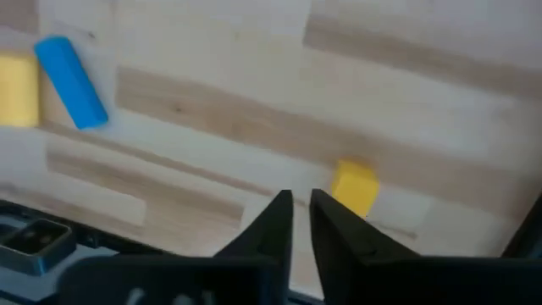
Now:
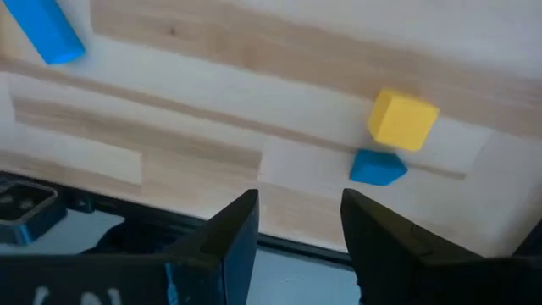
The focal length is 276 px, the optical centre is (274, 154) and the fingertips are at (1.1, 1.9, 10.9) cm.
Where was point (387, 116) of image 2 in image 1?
[340, 185]
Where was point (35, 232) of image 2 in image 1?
[48, 264]
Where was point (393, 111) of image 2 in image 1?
[343, 182]
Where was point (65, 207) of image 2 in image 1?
[76, 242]
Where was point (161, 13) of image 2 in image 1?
[170, 96]
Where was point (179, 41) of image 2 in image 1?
[184, 116]
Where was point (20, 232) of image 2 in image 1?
[37, 263]
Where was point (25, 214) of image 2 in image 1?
[44, 248]
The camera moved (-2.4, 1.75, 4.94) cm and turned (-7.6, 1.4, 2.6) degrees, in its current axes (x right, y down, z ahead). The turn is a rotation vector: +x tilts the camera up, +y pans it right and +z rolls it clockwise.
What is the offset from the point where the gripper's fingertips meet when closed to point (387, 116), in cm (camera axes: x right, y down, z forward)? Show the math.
Match in image 1: (340, 185)
Lens distortion: small
Without the rotation = (340, 185) rotated by (7.6, -1.4, -2.6) degrees = (333, 145)
Shift in x = 333 - 387 = -54 px
Pixels from centre = 333 - 274 = 59 px
Depth = (focal length * move right - pixels from centre * move ahead) / shift = (276 * (-2.4) - 59 * 4.94) / (-54) = (-662.4 - 291.46) / (-54) = -953.86 / (-54) = 17.7 cm
Right of the camera = (x - centre x) * depth / focal length = (387 - 274) * 17.7 / 276 = 7.2 cm
Down from the camera = (y - centre y) * depth / focal length = (116 - 154) * 17.7 / 276 = -2.4 cm
Offset = (right, down, depth) - fingertips = (7.2, -2.4, 17.7) - (1.1, 1.9, 10.9) = (6.1, -4.3, 6.8) cm
Is that point where the fingertips would close? no
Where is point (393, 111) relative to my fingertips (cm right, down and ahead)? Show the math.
Match in image 1: (343, 182)
Lens distortion: small
Without the rotation = (343, 182) rotated by (7.6, -1.4, -2.6) degrees = (336, 142)
Shift in x = 336 - 393 = -57 px
Pixels from centre = 336 - 274 = 62 px
Depth = (focal length * move right - pixels from centre * move ahead) / shift = (276 * (-2.4) - 62 * 4.94) / (-57) = (-662.4 - 306.28) / (-57) = -968.68 / (-57) = 17.0 cm
Right of the camera = (x - centre x) * depth / focal length = (393 - 274) * 17.0 / 276 = 7.3 cm
Down from the camera = (y - centre y) * depth / focal length = (111 - 154) * 17.0 / 276 = -2.6 cm
Offset = (right, down, depth) - fingertips = (7.3, -2.6, 17.0) - (1.1, 1.9, 10.9) = (6.2, -4.5, 6.1) cm
Is that point where the fingertips would close? no
